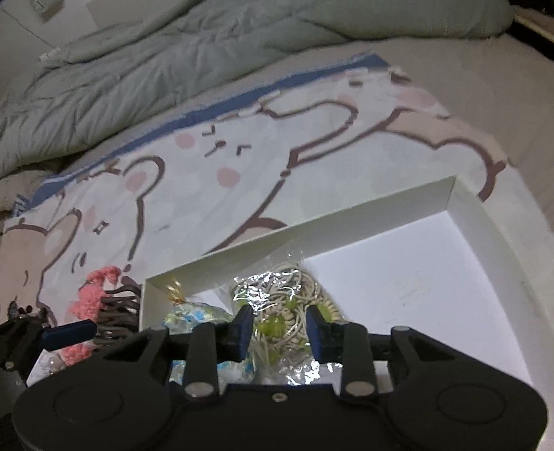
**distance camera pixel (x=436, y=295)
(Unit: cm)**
About 20.4 centimeters from the camera.

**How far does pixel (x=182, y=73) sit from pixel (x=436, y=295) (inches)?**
They're about 25.2 inches apart.

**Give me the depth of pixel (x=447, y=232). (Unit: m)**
0.234 meters.

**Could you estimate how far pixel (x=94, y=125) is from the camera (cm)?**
The camera is 53.7 centimeters from pixel (x=94, y=125).

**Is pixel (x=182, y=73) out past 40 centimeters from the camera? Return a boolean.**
true

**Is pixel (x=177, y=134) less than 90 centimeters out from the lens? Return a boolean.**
true

